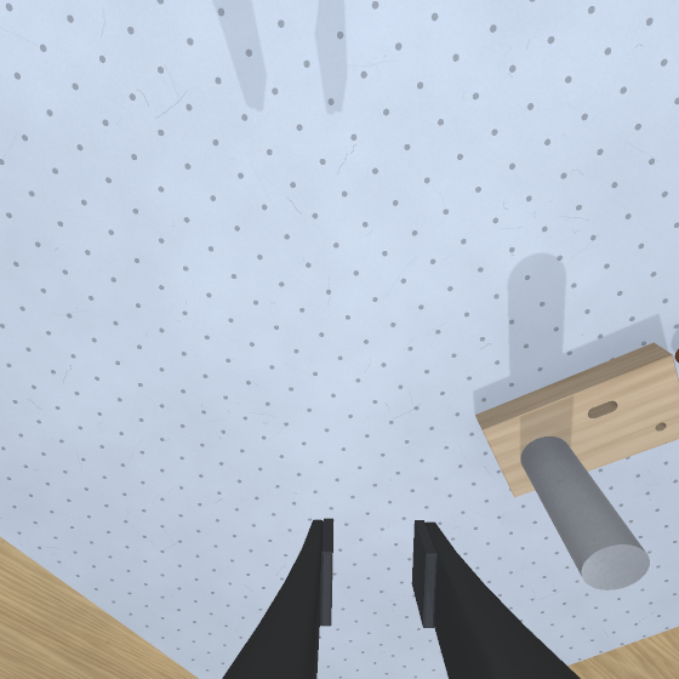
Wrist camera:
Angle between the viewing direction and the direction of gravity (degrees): 24 degrees
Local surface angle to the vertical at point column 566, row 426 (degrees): 90 degrees
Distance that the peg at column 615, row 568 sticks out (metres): 0.055 m
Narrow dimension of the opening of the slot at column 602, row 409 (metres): 0.006 m
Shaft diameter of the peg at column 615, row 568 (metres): 0.021 m
